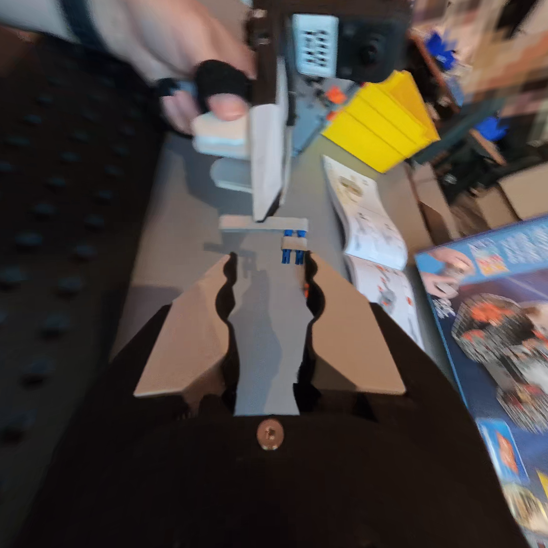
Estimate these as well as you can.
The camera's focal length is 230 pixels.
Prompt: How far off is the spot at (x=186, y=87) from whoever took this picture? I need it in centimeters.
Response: 17.7 cm

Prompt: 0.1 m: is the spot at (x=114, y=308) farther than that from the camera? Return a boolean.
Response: True

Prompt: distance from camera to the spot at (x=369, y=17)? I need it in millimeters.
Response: 153 mm

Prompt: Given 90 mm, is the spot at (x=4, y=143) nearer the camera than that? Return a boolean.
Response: False

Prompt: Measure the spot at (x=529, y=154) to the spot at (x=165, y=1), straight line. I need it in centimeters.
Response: 322.5 cm

